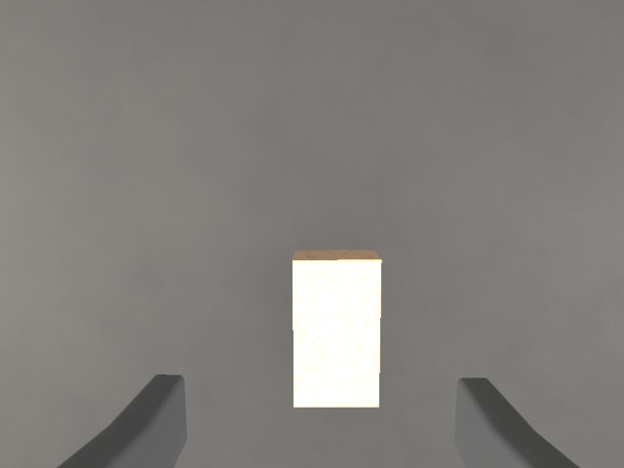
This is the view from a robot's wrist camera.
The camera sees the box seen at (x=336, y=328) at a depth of 7.4 inches.
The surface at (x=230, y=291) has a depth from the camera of 8.4 inches.
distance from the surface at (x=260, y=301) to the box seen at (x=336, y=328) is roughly 1.7 inches
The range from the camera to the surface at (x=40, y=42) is 7.8 inches.
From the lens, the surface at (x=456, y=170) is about 8.1 inches away.
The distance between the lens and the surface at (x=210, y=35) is 7.7 inches.
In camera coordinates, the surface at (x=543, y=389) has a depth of 8.6 inches.
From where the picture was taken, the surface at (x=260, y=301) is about 8.4 inches away.
